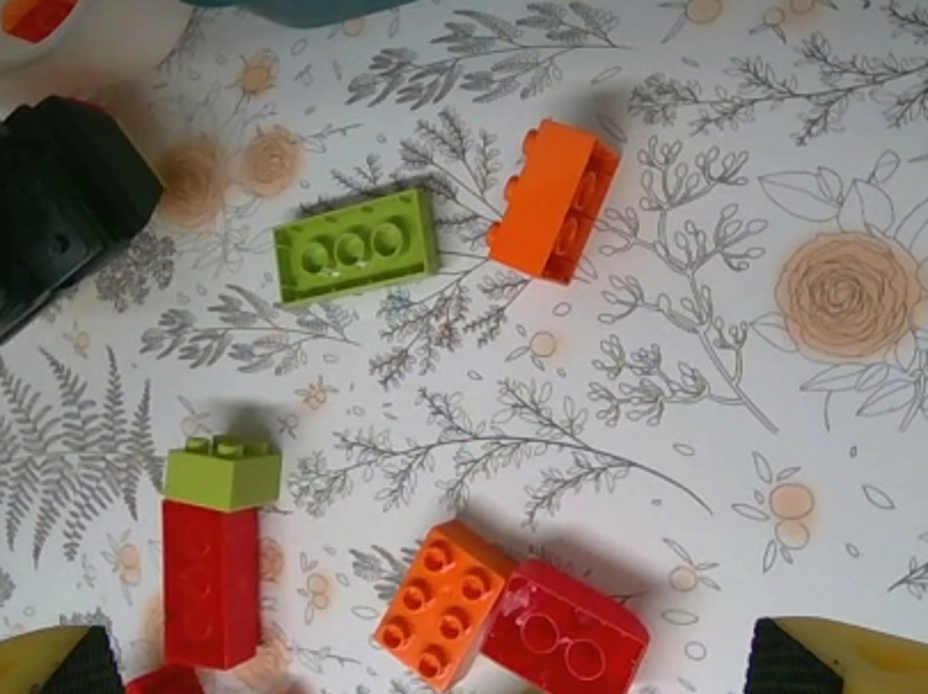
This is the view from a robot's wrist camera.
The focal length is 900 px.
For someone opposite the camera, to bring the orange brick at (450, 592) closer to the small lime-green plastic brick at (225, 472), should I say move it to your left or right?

right

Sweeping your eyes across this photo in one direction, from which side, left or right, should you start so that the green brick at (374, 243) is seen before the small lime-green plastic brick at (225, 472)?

right

